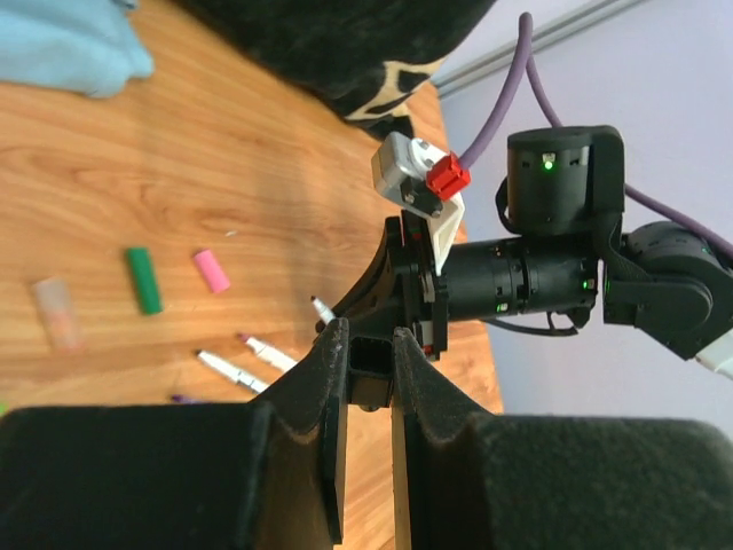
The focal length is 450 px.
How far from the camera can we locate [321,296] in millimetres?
419

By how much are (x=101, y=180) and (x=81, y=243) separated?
4.4 centimetres

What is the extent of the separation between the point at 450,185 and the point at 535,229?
85 millimetres

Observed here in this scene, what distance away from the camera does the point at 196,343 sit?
298 mm

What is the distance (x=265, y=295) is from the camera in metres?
0.360

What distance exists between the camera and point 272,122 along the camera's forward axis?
41.7 cm

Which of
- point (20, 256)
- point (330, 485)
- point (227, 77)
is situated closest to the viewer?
point (330, 485)

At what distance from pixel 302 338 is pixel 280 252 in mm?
76

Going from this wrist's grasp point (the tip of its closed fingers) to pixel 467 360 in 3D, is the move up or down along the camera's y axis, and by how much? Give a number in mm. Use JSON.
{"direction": "down", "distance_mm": 103}

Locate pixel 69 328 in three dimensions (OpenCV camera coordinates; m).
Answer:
(-0.160, 0.026, 0.232)

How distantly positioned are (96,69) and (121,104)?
41 millimetres

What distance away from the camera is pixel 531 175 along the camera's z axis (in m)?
0.278

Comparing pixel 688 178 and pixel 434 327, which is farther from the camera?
pixel 688 178

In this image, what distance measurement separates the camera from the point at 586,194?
278 mm

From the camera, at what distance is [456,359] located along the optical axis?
637 millimetres

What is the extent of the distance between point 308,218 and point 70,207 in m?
0.210

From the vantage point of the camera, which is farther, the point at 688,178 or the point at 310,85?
the point at 688,178

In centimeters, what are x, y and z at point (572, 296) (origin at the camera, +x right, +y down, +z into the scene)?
(13.5, 1.2, 30.3)

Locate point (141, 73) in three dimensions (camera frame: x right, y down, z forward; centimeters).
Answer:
(-15.1, -13.3, 28.8)

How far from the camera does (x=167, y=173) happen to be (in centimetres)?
31.0

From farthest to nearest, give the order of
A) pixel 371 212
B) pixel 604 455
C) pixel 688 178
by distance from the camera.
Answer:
pixel 688 178, pixel 371 212, pixel 604 455

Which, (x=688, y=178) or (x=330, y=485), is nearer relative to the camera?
(x=330, y=485)

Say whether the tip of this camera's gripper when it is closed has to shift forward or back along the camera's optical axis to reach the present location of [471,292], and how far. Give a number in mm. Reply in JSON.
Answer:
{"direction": "forward", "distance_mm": 152}

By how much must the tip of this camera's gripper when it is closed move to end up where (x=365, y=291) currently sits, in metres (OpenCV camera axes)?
(-0.005, -0.009, 0.183)

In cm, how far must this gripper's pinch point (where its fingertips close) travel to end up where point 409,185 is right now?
12.8

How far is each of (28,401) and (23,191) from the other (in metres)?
0.108

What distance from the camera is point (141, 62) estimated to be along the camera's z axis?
28.2 centimetres
